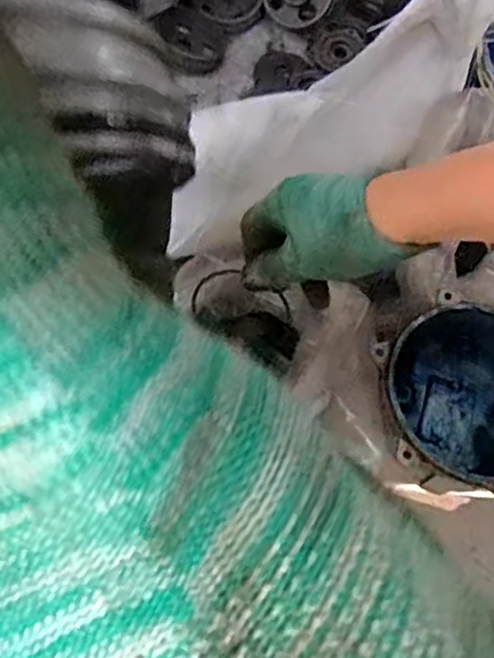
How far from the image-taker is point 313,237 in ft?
1.409

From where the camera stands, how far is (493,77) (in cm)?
65.2

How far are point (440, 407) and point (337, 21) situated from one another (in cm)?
48.1

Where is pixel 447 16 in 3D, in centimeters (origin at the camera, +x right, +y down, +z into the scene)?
(19.8, -30.7, 63.7)

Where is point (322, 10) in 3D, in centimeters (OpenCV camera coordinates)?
(9.2, -38.7, 79.0)

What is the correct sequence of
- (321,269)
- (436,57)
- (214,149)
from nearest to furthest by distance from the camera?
(321,269)
(214,149)
(436,57)

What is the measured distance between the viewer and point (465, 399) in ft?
1.996

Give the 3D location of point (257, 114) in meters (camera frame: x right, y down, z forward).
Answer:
(0.009, -0.167, 0.514)

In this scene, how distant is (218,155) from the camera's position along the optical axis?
50.3 cm

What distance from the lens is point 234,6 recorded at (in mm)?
803

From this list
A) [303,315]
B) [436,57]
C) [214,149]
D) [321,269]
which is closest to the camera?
[321,269]

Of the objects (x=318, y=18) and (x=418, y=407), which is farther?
(x=318, y=18)

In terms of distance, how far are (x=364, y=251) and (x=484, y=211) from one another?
7.9cm

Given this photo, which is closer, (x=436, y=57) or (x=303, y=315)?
(x=303, y=315)

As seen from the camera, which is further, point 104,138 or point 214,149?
point 214,149

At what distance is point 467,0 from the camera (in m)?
0.646

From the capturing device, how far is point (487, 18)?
624 millimetres

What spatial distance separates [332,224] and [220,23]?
49.8 cm

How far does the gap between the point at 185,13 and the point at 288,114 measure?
1.125 feet

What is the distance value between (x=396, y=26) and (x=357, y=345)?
29.6 cm

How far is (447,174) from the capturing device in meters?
0.370

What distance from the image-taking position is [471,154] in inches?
14.53

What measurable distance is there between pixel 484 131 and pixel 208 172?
35.6 cm
